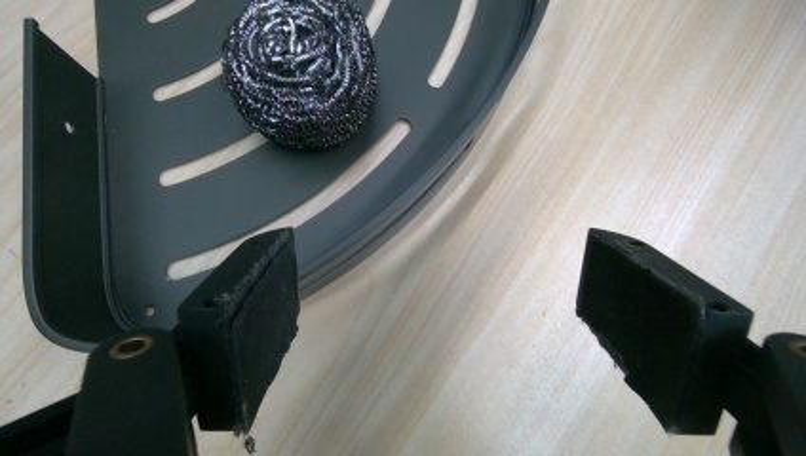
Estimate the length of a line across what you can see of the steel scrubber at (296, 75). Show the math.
True size ≈ 5.7 cm
Opposite edges: (223, 75), (377, 75)
Apparent size = 377 − 223 = 154 px
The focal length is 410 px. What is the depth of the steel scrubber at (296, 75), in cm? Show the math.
Depth = focal length × true size ÷ apparent size = 410 × 5.7 ÷ 154 = 15.2 cm
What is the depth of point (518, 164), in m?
0.181
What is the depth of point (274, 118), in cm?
14.9
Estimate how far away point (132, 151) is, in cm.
17.8
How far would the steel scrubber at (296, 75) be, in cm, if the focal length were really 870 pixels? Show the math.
Depth = focal length × true size ÷ apparent size = 870 × 5.7 ÷ 154 = 32.2 cm
